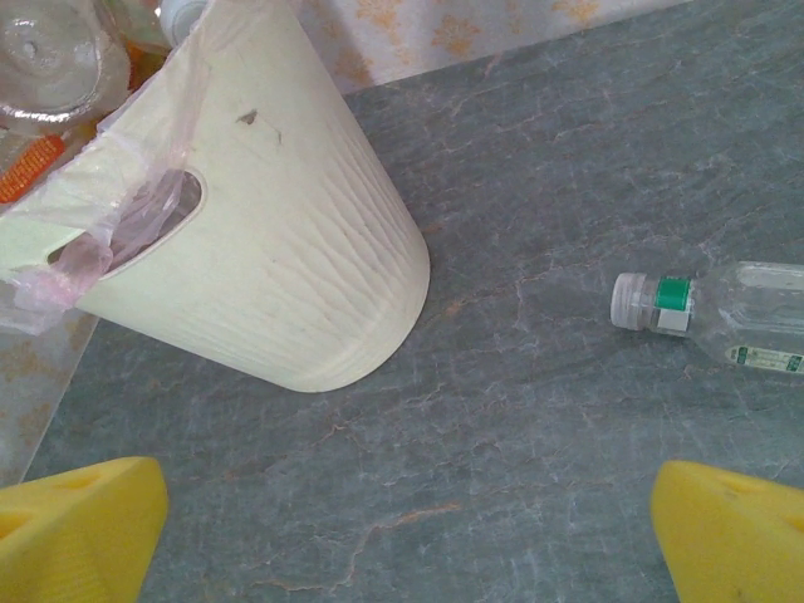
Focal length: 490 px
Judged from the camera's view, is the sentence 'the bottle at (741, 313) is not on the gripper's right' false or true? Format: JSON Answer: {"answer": "false"}
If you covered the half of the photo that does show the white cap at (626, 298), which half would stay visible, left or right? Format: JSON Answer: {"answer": "left"}
